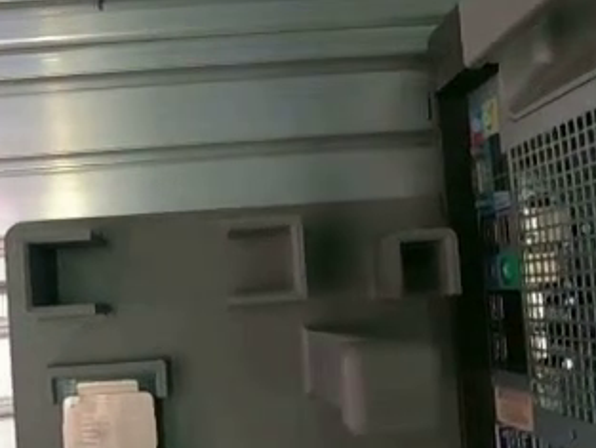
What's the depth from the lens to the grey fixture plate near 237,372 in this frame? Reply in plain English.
Roughly 36.1 centimetres from the viewpoint.
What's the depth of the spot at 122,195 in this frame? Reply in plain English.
Roughly 36.7 centimetres from the viewpoint.
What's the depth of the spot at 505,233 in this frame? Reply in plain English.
Roughly 34.6 centimetres from the viewpoint.
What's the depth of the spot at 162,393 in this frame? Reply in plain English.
Roughly 34.4 centimetres from the viewpoint.
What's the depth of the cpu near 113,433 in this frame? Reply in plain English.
Roughly 33.6 centimetres from the viewpoint.
